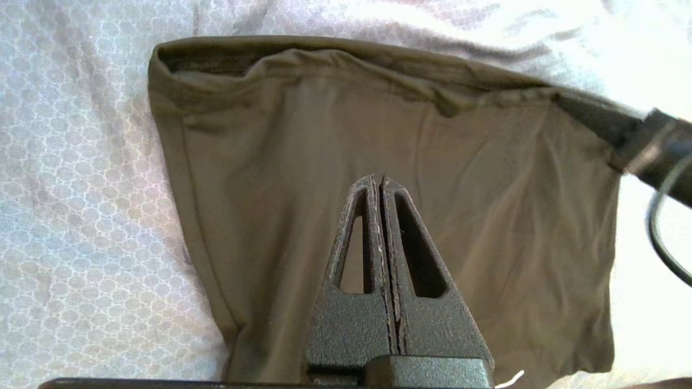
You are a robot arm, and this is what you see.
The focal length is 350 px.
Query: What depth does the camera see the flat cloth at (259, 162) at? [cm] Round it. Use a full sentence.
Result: Looking through the camera, the flat cloth at (259, 162) is about 21 centimetres away.
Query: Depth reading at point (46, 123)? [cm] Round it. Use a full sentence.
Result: Along the camera's viewing axis, point (46, 123) is 17 centimetres out.
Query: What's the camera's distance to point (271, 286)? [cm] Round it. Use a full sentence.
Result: The distance between the camera and point (271, 286) comes out to 21 centimetres.
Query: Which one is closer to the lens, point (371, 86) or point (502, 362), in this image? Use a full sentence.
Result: Comparing point (371, 86) with point (502, 362), the nearer to the camera is point (371, 86).
